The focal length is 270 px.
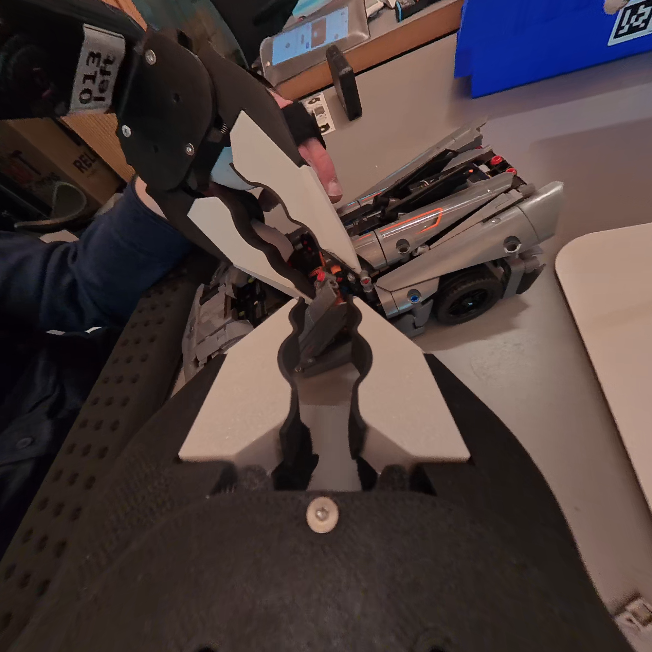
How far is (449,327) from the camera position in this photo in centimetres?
19.9

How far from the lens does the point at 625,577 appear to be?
11.7 centimetres

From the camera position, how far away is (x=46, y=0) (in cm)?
9.7

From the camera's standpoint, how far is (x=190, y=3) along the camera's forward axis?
2845 mm

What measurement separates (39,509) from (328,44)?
730 mm

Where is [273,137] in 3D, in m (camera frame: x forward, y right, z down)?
(0.139, -0.027, -0.096)

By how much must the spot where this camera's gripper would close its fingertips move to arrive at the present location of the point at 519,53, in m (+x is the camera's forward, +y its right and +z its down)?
(0.128, 0.198, -0.264)

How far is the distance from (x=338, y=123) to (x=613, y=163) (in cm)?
34.4

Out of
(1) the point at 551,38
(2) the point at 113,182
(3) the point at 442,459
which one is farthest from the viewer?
(2) the point at 113,182

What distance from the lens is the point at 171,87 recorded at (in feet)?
0.460

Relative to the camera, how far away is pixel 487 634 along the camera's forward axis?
38 millimetres

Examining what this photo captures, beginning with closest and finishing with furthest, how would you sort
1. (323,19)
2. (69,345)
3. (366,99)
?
1. (69,345)
2. (366,99)
3. (323,19)

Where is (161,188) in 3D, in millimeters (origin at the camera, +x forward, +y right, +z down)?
(165, -99, -82)

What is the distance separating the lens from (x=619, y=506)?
0.127 meters

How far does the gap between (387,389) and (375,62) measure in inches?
24.36

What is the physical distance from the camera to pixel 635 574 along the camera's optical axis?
11.6 cm

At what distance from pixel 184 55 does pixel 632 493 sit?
29.9cm

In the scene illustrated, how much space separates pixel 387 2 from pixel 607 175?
55.5 centimetres

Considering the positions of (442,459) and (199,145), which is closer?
(442,459)

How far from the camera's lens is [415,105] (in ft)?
1.199

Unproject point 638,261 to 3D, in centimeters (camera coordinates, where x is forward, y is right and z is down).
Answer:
(17.2, 19.7, -4.1)

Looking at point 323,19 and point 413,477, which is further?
point 323,19

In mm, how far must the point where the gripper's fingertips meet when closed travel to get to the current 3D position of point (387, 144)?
297

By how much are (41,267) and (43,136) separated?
286.9 cm

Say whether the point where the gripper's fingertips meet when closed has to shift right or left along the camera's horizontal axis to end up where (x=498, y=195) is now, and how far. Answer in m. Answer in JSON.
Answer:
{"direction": "right", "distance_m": 0.099}

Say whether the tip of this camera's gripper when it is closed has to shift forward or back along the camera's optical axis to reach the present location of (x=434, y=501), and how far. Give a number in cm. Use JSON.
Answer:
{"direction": "back", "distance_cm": 10.1}
